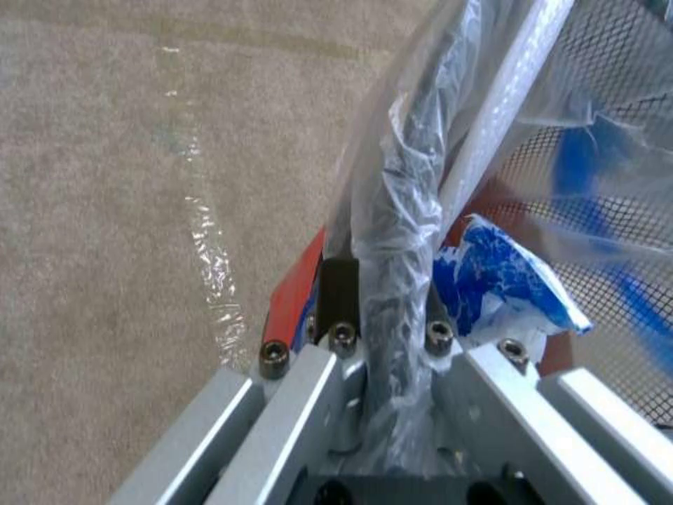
Of the spot at (663, 281) and the spot at (263, 302), the more distant from the viewpoint is the spot at (263, 302).
Along the camera's viewing axis, the spot at (46, 146) is 18 inches out.
A straight line from the spot at (263, 302) to the spot at (116, 199) would be 9 inches long.
